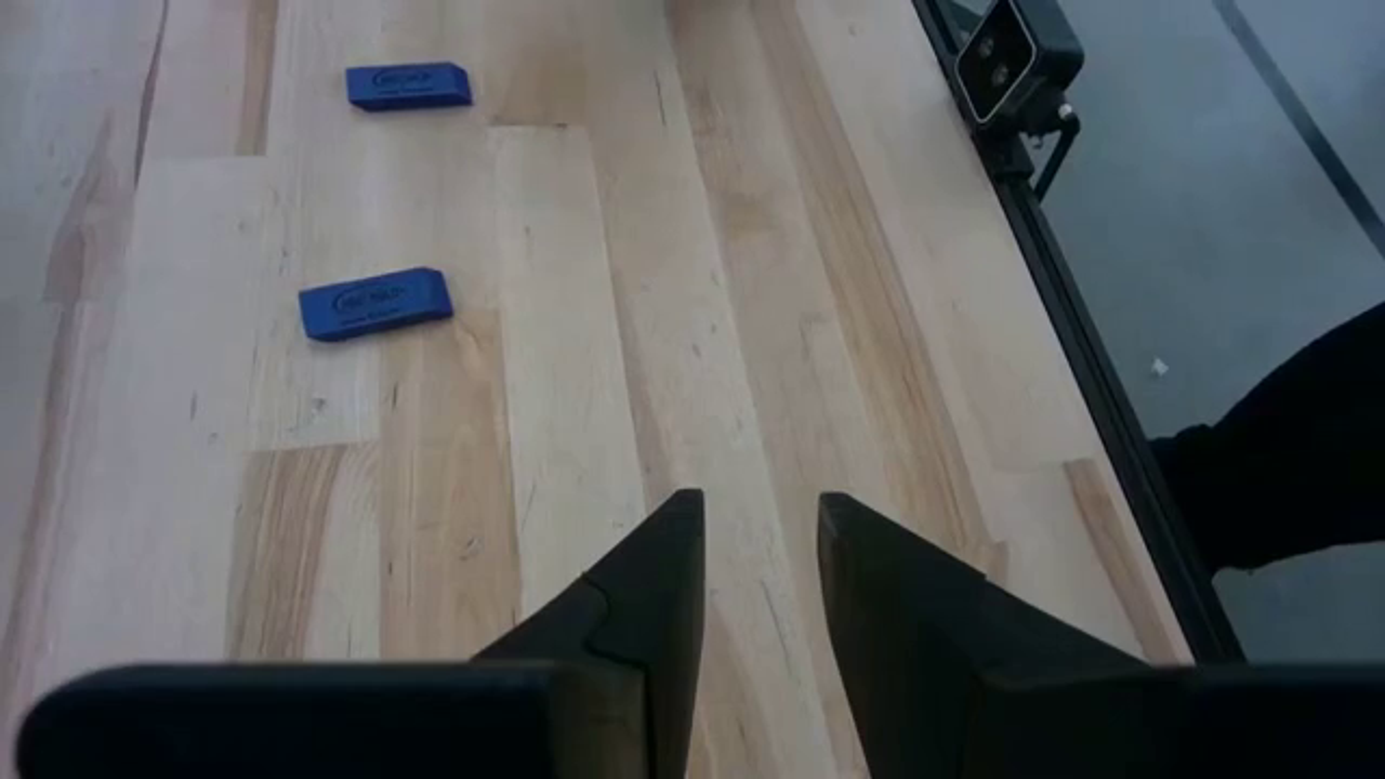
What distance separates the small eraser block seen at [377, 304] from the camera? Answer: 24.9 cm.
